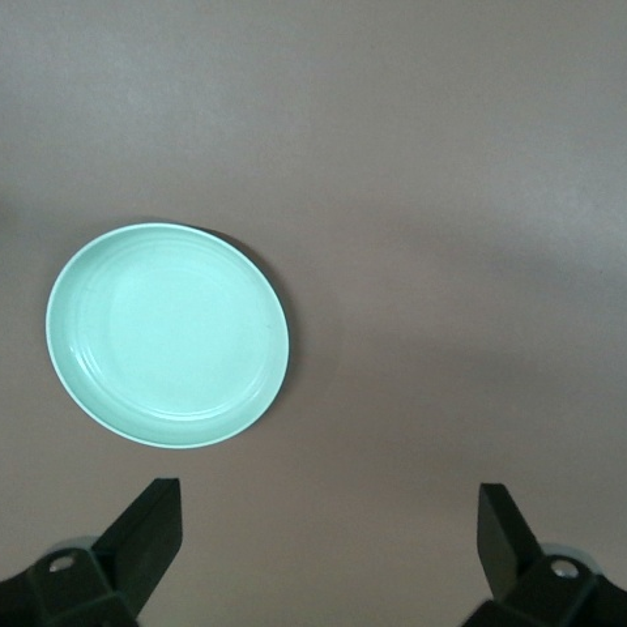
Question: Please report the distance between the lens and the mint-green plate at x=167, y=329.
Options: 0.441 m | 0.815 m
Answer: 0.441 m

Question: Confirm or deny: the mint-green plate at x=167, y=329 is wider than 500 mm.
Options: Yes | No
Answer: No

